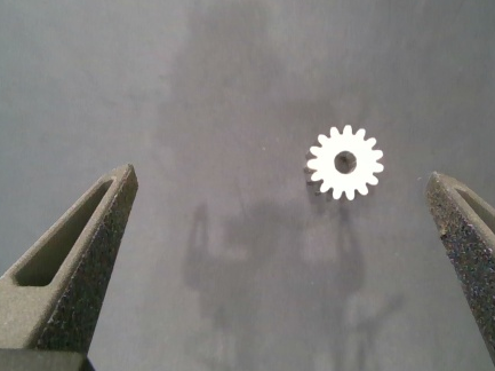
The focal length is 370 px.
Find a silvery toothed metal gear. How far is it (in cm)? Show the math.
Pixel: (343, 165)
Opposite edges: (310, 149), (374, 173)
Span in the image = sqrt((374 - 310)^2 + (173 - 149)^2) = 68 px
True span ≈ 4.6 cm
Distance = focal length * true span / span in the image = 370 * 4.6 / 68 = 25.0 cm
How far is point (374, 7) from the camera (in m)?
0.282
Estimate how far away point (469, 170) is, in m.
0.277
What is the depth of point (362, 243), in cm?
28.0
